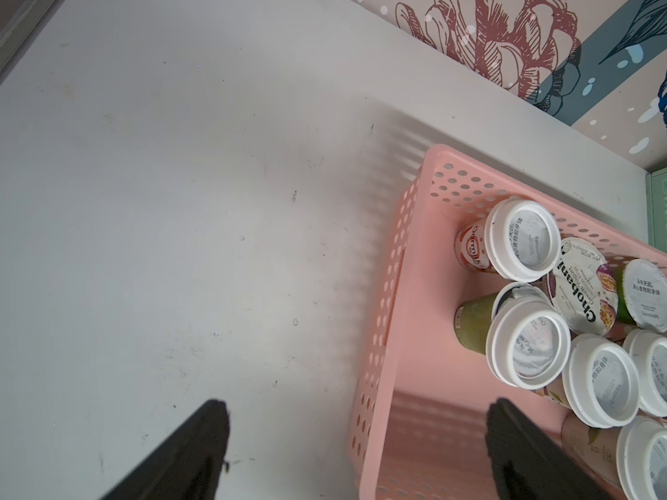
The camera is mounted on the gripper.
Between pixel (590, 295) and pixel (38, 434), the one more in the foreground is pixel (38, 434).
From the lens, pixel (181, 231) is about 10.5in away.
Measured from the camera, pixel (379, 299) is 11.2in away.
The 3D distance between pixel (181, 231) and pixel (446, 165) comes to 9.2in.
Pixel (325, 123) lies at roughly 12.6in from the camera.
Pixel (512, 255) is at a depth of 9.5in.
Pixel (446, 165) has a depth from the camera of 10.3in.
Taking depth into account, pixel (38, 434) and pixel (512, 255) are 14.3in apart.
